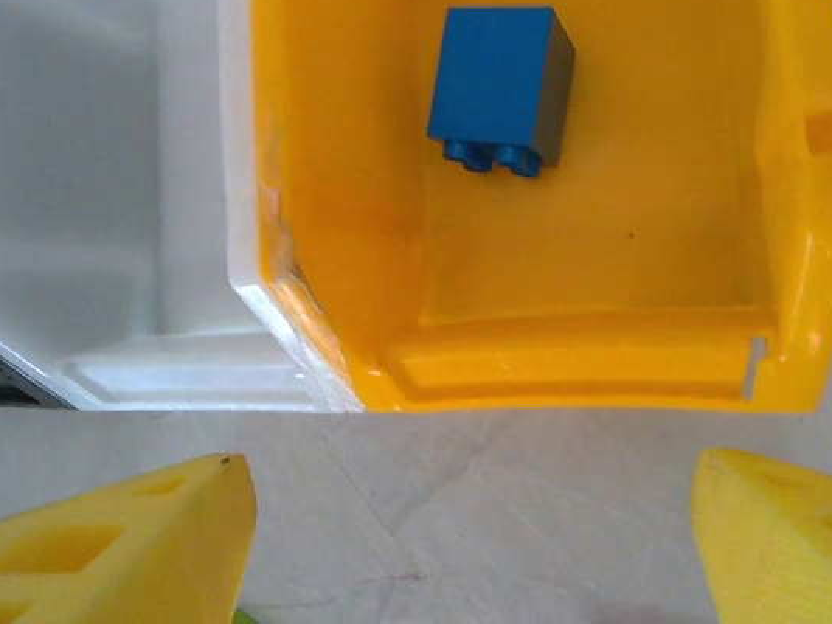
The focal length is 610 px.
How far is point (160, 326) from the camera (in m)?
0.248
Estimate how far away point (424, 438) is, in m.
0.210
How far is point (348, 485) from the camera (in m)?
0.220
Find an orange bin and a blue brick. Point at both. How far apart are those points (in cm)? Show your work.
Orange bin: at (672, 266), depth ≈ 18.1 cm
Blue brick: at (506, 58), depth ≈ 16.8 cm
Difference in the image plane ≈ 7.7 cm
Depth difference = 18.1 − 16.8 = 1.3 cm
Total distance = √(difference in the image plane² + depth difference²) = √(7.7² + 1.3²) = 7.8 cm
